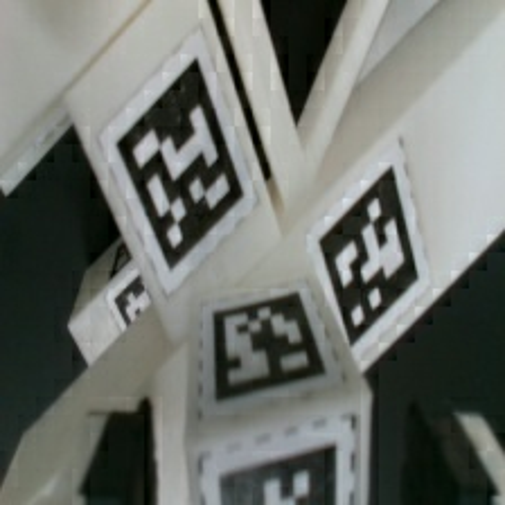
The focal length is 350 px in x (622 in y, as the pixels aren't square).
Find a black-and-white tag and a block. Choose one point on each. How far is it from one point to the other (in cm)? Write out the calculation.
Black-and-white tag: at (176, 156), depth ≈ 7.9 cm
Block: at (280, 411), depth ≈ 5.9 cm
Offset across the image ≈ 3.4 cm
Depth offset = 7.9 − 5.9 = 2.0 cm
Straight-line distance = √(offset across the image² + depth offset²) = √(3.4² + 2.0²) = 3.9 cm
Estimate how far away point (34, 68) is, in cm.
7.1
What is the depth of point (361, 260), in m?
0.090
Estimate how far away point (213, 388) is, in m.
0.063
